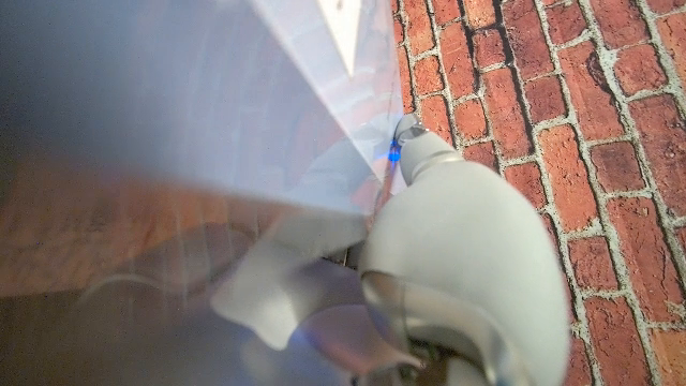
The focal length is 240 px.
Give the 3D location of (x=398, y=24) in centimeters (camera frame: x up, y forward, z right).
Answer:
(44.3, 64.4, 13.8)

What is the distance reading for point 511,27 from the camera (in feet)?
1.710

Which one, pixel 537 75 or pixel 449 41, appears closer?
pixel 537 75

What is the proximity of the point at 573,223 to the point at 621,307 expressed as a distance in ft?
0.437

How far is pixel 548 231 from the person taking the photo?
43.8 centimetres

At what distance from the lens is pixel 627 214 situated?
15.70 inches

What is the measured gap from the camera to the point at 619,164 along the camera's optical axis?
0.413m

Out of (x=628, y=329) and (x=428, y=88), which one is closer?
(x=628, y=329)

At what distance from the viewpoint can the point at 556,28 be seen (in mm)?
486

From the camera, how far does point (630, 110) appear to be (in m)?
0.418

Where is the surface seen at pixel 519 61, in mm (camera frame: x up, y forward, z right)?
(274, 504, 364)

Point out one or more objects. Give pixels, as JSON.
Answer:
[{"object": "blurred sheet", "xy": [193, 97]}]

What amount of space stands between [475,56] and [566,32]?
161 millimetres

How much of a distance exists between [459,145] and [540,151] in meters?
0.146

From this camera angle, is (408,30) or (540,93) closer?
(540,93)

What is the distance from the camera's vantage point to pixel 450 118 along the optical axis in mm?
543

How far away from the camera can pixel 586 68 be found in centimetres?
45.4

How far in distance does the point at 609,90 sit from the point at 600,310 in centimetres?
36.1
